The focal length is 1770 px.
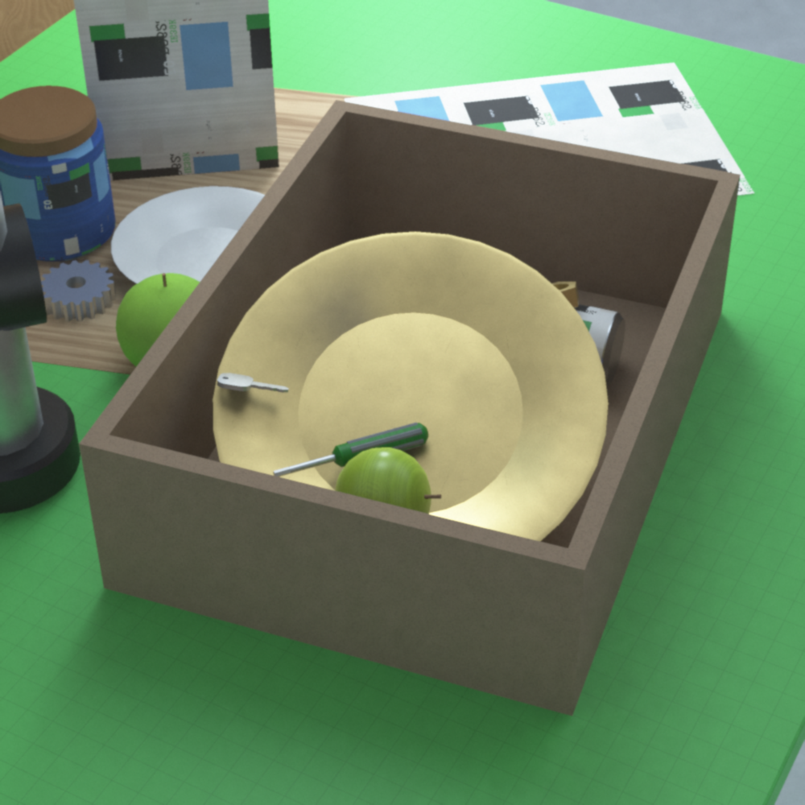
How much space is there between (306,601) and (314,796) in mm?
117

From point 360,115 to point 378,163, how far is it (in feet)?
0.132

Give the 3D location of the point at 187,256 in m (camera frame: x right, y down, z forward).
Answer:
(-0.164, -0.111, 1.351)

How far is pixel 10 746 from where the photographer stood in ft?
3.288

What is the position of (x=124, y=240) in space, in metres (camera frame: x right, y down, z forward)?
(-0.211, -0.123, 1.344)

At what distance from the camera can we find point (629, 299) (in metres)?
1.305

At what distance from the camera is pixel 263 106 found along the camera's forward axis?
4.628 ft

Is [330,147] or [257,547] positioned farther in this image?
[330,147]

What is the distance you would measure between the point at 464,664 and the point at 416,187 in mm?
425

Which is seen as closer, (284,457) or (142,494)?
(142,494)

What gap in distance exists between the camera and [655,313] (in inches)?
50.93

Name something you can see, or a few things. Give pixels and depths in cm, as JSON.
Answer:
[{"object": "jar", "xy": [56, 170], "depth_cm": 129.6}, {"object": "screwdriver", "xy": [357, 446], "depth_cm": 108.0}]

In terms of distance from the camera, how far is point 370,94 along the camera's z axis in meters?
1.537

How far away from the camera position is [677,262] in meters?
1.270

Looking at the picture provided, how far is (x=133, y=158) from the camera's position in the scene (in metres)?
1.426

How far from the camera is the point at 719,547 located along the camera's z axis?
3.664 ft

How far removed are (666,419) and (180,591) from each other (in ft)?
1.068

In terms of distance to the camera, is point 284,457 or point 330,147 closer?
point 284,457
